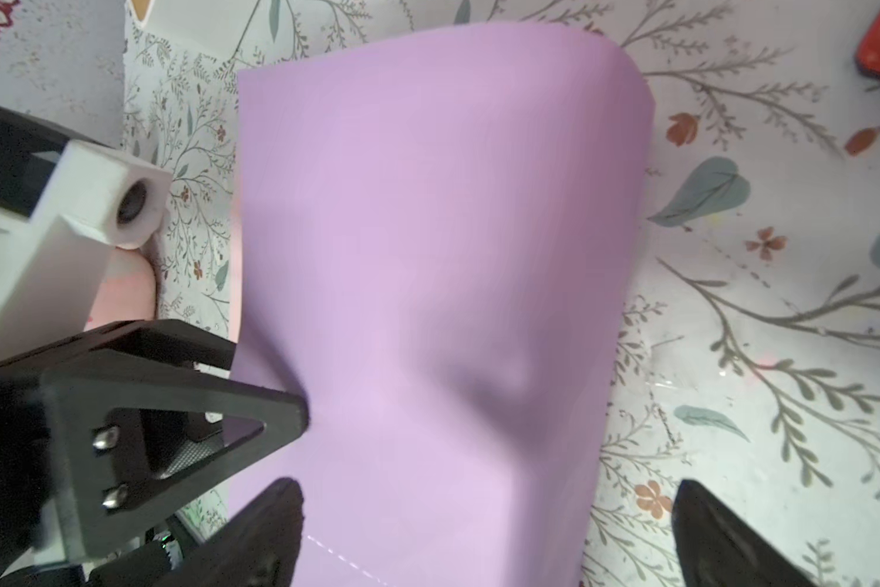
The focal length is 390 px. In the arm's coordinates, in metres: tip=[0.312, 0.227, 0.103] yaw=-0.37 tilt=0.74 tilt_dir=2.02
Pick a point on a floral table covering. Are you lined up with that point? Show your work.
Floral table covering: pixel (834, 373)
Going straight down, the gripper lands at: (600, 414)
Gap right in the picture: about 0.075 m
Gap up in the picture: about 0.023 m
Picture right, in the arm's axes = (cos(yaw), sin(yaw)) = (cos(-0.37), sin(-0.37)) = (0.932, -0.362)
Picture up, in the arm's axes = (-sin(yaw), cos(yaw)) = (0.362, 0.932)
Move = gap right * picture right + gap up * picture up = 0.075 * (0.932, -0.362) + 0.023 * (0.362, 0.932) = (0.078, -0.006) m
Target = tip + move = (0.312, 0.227) + (0.078, -0.006) = (0.390, 0.221) m
Distance to move = sqrt(0.078^2 + (-0.006)^2) = 0.078 m
Lined up (within 0.02 m)? 0.078 >= 0.02, so no
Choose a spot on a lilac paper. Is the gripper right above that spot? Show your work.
Lilac paper: pixel (442, 161)
Going straight down, the gripper lands at: (600, 414)
Gap right in the picture: about -0.025 m
Gap up in the picture: about 0.085 m
Picture right, in the arm's axes = (cos(yaw), sin(yaw)) = (cos(-0.37), sin(-0.37)) = (0.932, -0.362)
Picture up, in the arm's axes = (-sin(yaw), cos(yaw)) = (0.362, 0.932)
Move = gap right * picture right + gap up * picture up = -0.025 * (0.932, -0.362) + 0.085 * (0.362, 0.932) = (0.007, 0.088) m
Target = tip + move = (0.312, 0.227) + (0.007, 0.088) = (0.319, 0.315) m
Distance to move = sqrt(0.007^2 + 0.088^2) = 0.088 m
Lined up (within 0.02 m)? 0.088 >= 0.02, so no
